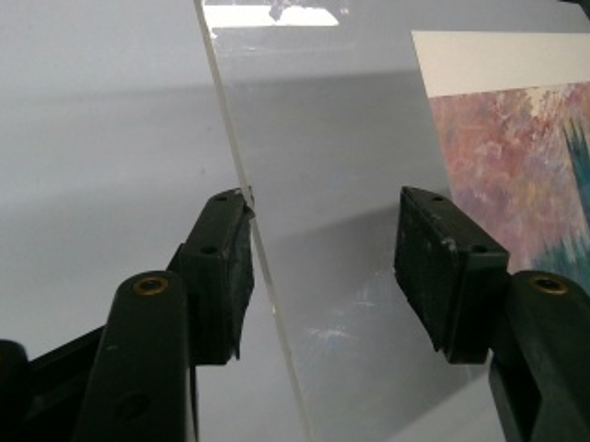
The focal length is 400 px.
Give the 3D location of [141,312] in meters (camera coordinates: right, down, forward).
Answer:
(-0.025, 0.015, 0.066)

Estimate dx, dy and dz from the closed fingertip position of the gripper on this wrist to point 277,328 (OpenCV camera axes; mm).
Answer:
(-19, 49, 79)

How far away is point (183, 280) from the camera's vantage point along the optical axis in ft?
0.25

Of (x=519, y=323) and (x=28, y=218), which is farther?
(x=28, y=218)

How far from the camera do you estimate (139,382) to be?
0.05 meters

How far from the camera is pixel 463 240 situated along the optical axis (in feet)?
0.26

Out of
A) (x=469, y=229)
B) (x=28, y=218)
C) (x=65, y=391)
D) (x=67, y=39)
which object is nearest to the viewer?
(x=65, y=391)

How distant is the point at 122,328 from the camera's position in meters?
0.06

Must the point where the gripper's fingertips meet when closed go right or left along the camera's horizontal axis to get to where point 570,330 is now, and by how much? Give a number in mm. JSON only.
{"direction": "right", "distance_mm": 32}

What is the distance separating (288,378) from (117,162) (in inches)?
4.98

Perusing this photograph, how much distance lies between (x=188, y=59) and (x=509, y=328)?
0.20 metres

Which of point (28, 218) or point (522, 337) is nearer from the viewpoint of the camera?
point (522, 337)

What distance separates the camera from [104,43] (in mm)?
195

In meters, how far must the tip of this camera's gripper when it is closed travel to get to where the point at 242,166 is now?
0.10

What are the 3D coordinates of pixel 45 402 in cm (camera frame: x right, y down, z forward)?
(-3.9, 2.8, 6.2)

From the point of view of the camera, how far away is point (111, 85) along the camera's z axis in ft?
0.62

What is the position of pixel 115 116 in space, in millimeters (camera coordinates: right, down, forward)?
(-84, -49, 187)

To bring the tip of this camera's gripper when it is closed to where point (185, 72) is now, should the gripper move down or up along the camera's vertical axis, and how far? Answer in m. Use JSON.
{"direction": "up", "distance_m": 0.079}

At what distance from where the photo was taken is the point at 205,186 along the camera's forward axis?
0.20 metres

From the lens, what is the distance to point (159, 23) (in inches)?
8.27

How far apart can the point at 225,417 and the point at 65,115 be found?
0.492ft

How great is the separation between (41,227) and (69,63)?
7.9 centimetres

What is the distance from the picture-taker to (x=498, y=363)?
0.249 feet

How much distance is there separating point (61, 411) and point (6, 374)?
0.01 meters

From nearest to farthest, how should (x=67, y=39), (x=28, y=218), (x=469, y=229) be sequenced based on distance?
1. (x=469, y=229)
2. (x=28, y=218)
3. (x=67, y=39)

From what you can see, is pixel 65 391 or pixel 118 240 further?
pixel 118 240

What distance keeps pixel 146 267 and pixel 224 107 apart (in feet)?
0.30
